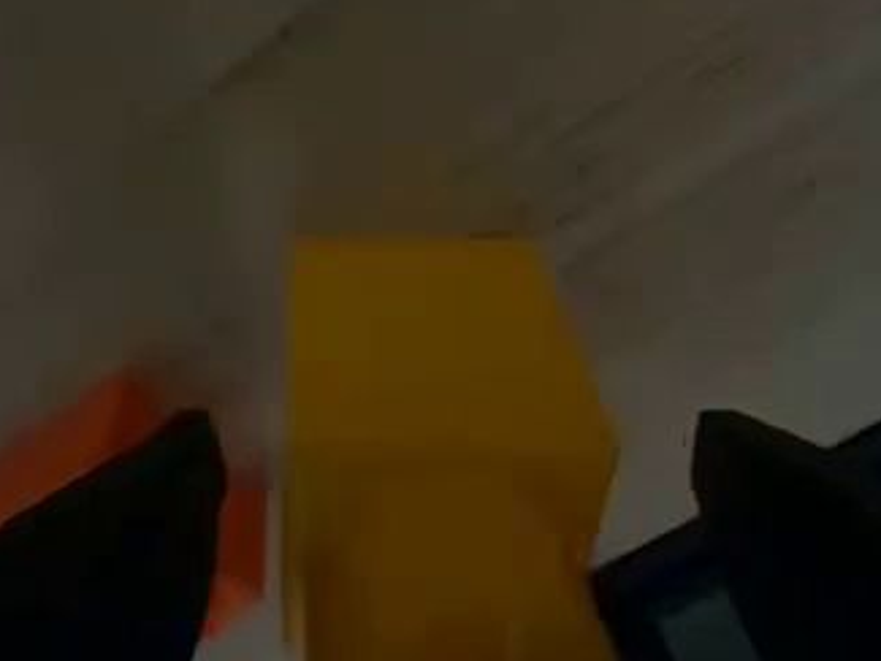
**To touch the orange block near x=47, y=459 and then the yellow block near x=437, y=434, should the gripper travel to the right or left?**
right

**From the camera's view, which side of the orange block near x=47, y=459 faces away from the yellow block near x=437, y=434, left or right, so a sideways reach there won't hit the yellow block near x=437, y=434?**
left

